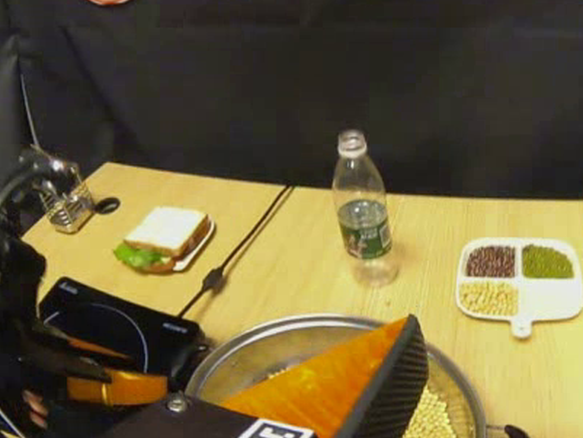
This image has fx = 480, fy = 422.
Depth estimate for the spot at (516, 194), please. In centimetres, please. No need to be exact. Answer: Roughly 74 cm
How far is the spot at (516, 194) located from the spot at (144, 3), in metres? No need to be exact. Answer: Roughly 0.78 m
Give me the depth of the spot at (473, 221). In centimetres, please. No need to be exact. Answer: Roughly 64 cm
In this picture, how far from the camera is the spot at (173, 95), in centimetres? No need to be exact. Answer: Roughly 88 cm
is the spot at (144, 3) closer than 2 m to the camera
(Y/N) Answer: Y
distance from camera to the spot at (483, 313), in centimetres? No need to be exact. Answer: Roughly 48 cm
